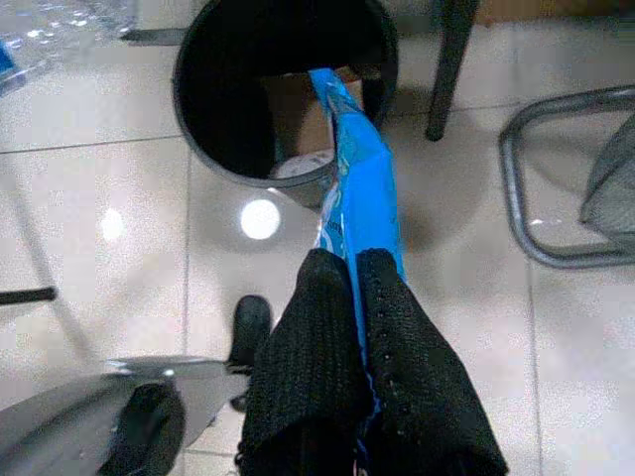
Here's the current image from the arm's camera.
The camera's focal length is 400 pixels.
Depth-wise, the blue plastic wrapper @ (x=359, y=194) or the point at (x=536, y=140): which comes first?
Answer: the blue plastic wrapper @ (x=359, y=194)
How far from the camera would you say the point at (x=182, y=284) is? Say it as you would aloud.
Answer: seven hundred ten millimetres
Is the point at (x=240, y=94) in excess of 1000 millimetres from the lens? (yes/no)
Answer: no
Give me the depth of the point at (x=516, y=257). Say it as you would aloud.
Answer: six hundred ten millimetres
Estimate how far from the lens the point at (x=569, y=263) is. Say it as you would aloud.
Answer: five hundred seventy-three millimetres
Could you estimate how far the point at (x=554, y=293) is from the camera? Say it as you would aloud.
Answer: five hundred ninety-six millimetres
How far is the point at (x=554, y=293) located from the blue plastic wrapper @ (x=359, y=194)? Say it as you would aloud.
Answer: six hundred two millimetres
